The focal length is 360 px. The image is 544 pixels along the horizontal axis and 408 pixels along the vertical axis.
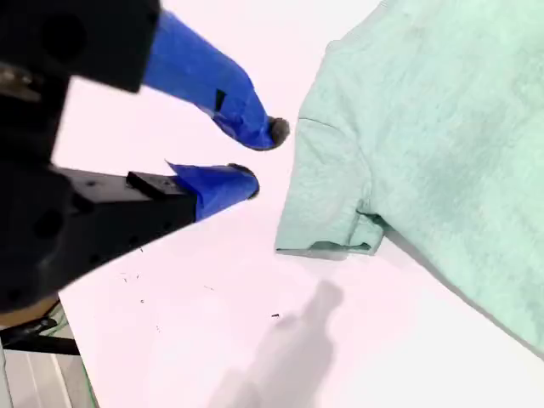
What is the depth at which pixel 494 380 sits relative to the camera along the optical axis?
0.144 metres

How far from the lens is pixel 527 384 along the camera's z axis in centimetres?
13.8

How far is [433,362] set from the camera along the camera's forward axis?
0.517 feet

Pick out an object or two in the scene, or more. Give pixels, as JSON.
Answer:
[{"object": "sleeve", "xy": [327, 191]}]

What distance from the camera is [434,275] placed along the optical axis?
0.543ft

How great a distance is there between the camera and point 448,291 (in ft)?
0.528

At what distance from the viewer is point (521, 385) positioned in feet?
0.455

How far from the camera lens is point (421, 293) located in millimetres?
167

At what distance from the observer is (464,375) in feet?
0.493
